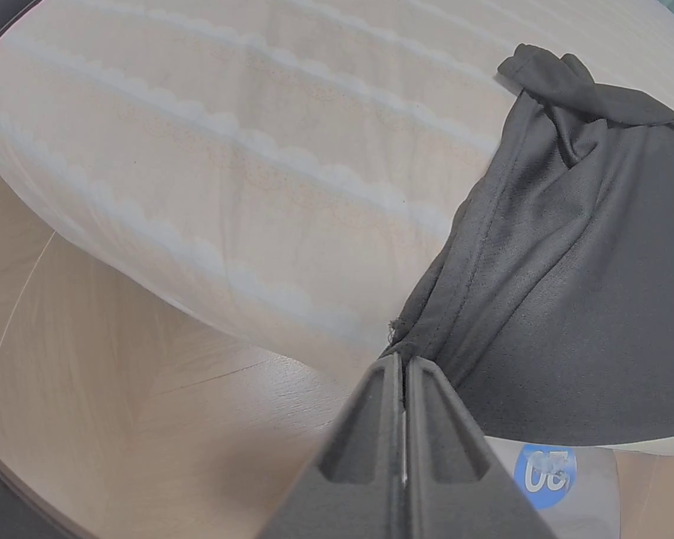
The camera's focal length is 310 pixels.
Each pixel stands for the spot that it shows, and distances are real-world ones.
Determine the distance from the spot at pixel (x=213, y=82) to the spot at pixel (x=204, y=391). -> 52.6 centimeters.
Could you estimate how far the spot at pixel (x=521, y=49) is from the camera? -> 20.8 centimeters.
Please report the distance between the lens and the spot at pixel (x=462, y=126). -> 19.7 centimeters.
Which is closer to the camera if you compare the spot at pixel (x=204, y=391) and the spot at pixel (x=213, y=82)? -> The spot at pixel (x=213, y=82).
Can you tell how far the spot at pixel (x=465, y=140) is from the camera? -> 19.4 centimeters.
How far away from the viewer does the spot at pixel (x=178, y=219) sit? -> 17.5 centimeters.
